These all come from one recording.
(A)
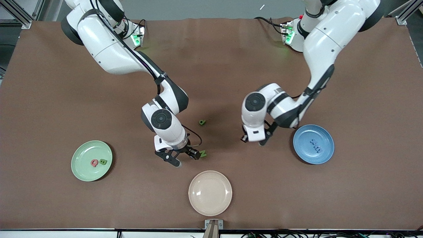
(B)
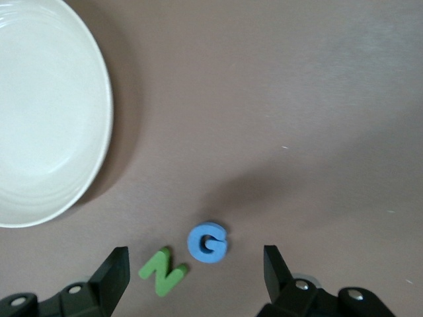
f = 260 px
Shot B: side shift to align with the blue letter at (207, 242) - Right 7 millimetres
